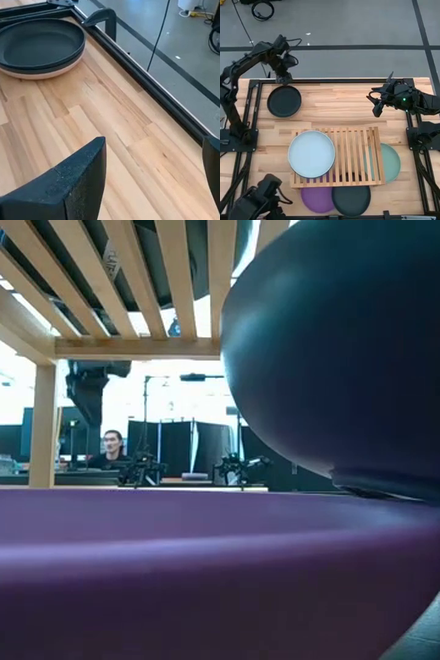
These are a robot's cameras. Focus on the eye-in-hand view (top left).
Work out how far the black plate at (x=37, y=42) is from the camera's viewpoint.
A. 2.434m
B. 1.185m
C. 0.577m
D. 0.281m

C

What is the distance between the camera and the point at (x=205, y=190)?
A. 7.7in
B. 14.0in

B

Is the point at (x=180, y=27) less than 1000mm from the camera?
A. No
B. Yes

A

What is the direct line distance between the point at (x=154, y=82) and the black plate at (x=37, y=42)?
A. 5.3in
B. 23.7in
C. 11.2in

C

